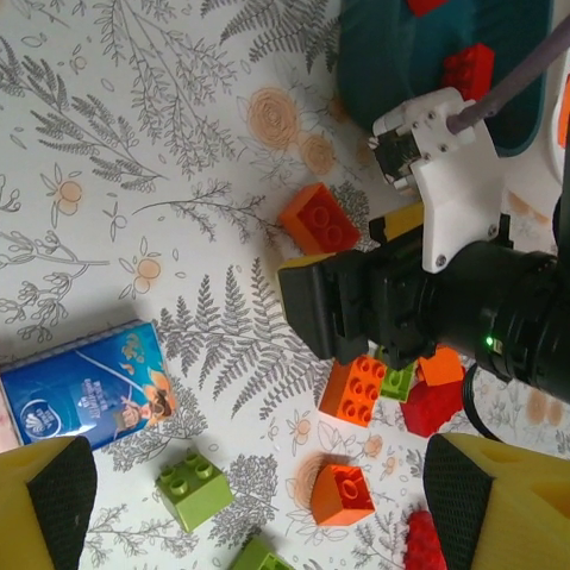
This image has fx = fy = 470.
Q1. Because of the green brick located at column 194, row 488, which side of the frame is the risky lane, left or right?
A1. left

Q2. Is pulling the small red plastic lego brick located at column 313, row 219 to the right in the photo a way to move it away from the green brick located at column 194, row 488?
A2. yes

